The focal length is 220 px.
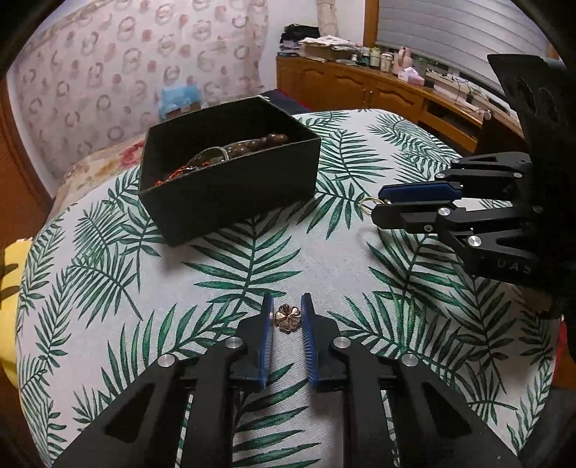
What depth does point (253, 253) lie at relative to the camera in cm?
15.3

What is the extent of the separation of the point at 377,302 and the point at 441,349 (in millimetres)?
59

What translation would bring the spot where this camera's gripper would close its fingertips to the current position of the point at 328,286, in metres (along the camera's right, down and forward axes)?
(0.026, -0.009, 0.008)

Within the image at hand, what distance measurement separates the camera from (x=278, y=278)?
0.142 m

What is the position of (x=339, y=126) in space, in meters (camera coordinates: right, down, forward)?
(0.075, -0.169, 0.278)

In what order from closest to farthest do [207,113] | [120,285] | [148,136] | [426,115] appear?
[120,285] → [148,136] → [207,113] → [426,115]

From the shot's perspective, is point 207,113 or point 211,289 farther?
point 207,113

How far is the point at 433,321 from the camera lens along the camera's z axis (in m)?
0.120

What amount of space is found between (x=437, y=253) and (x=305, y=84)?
6.360ft

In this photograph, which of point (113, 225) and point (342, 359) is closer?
point (342, 359)

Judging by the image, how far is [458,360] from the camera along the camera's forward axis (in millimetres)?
102

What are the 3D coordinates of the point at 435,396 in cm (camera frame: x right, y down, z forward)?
(4.8, 4.9, 4.7)

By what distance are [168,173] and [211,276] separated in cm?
14.4

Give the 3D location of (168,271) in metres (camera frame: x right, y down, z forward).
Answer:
(-0.085, 0.019, 0.142)

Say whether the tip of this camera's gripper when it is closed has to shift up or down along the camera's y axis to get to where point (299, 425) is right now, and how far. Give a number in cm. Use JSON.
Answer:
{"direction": "down", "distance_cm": 6.0}

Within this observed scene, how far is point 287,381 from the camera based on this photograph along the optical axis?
104 mm

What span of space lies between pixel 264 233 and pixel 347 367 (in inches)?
4.53

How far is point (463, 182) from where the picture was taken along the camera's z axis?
115 mm

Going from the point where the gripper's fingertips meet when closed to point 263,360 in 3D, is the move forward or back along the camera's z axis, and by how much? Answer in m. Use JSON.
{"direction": "back", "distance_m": 0.056}

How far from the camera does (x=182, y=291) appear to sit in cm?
13.4

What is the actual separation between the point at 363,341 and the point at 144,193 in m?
0.156

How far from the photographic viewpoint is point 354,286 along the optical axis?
0.138m

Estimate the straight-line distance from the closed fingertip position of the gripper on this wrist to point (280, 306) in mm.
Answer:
5

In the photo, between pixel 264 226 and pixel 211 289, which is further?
pixel 264 226

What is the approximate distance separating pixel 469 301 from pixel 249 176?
191mm

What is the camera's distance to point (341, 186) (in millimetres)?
197

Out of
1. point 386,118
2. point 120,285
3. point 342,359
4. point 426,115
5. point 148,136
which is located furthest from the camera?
point 426,115
